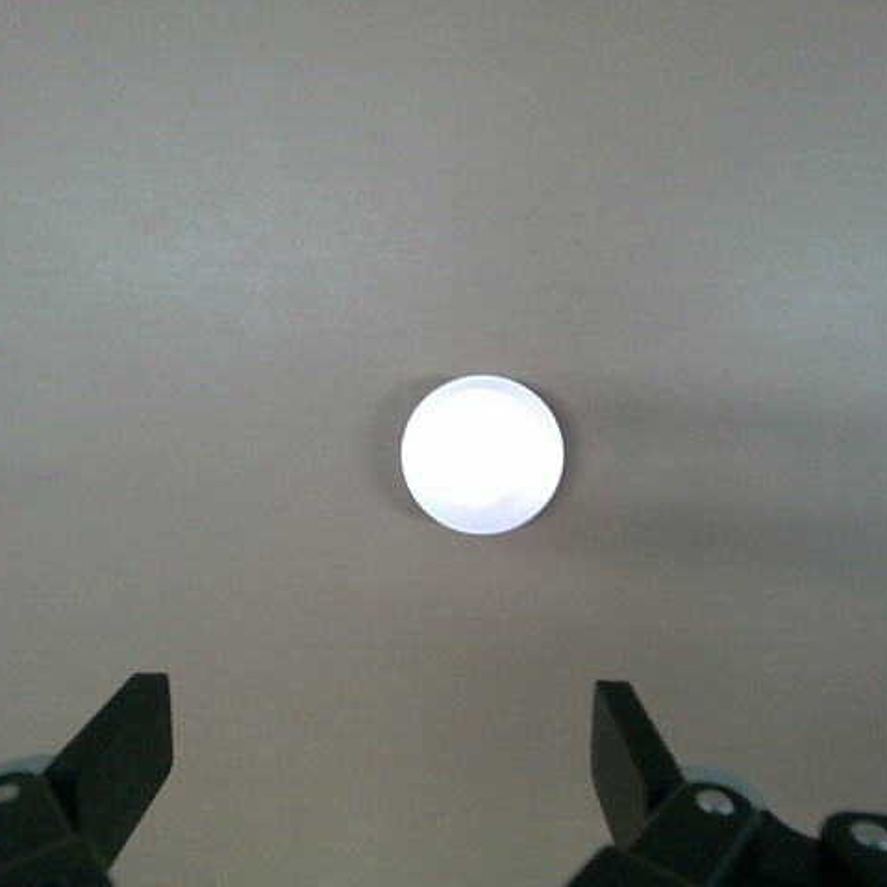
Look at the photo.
How far the fingers are from the white bowl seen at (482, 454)? Give it in cm. Just the number.
Answer: 41.5
